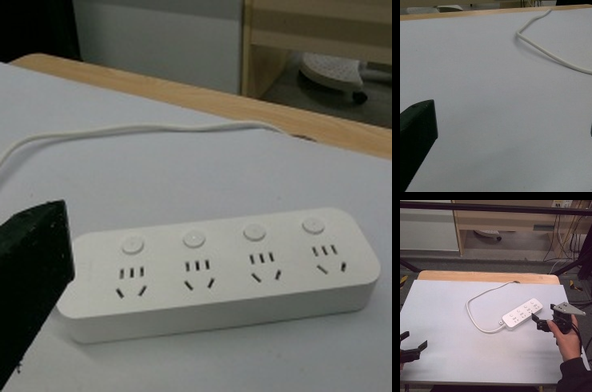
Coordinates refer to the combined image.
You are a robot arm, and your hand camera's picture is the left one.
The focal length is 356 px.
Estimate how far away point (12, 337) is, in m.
0.066
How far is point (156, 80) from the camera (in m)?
0.581
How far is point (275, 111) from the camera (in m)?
0.478
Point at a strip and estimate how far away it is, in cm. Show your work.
Location: (219, 273)
Endpoints: (210, 221), (222, 326)
Size in pixels = √((222 − 210)² + (326 − 221)²) = 106 px
Physical size ≈ 7.2 cm
Depth = focal length × physical size / size in pixels = 356 × 7.2 / 106 = 24.2 cm
